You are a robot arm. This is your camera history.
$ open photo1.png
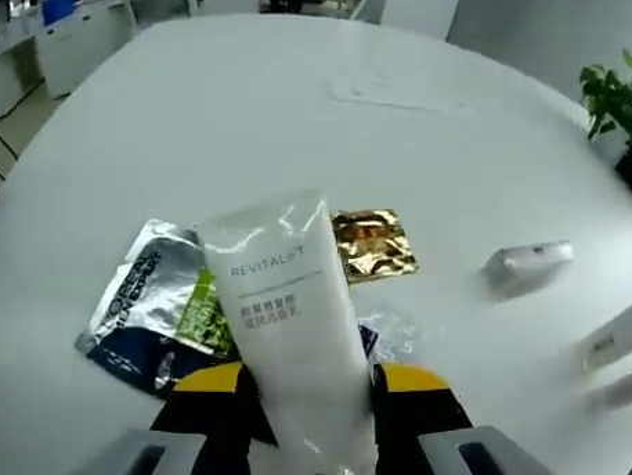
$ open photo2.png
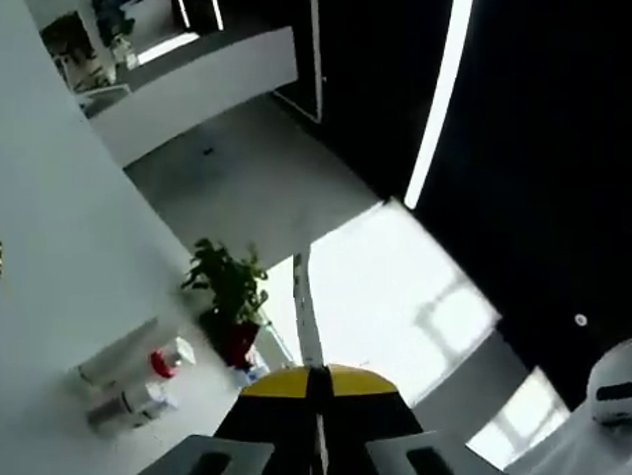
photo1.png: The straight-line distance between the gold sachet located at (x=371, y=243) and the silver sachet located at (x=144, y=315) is 17.2 centimeters.
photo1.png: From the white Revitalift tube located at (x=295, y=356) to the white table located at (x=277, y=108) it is 30.3 centimeters.
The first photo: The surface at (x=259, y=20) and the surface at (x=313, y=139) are 61.9 centimeters apart.
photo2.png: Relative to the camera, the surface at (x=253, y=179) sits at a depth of 316.2 centimeters.
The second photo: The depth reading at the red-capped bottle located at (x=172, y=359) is 31.8 centimeters.
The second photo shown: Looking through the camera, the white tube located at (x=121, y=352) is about 26.1 centimeters away.
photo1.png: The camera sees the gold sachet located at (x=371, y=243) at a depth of 22.2 centimeters.
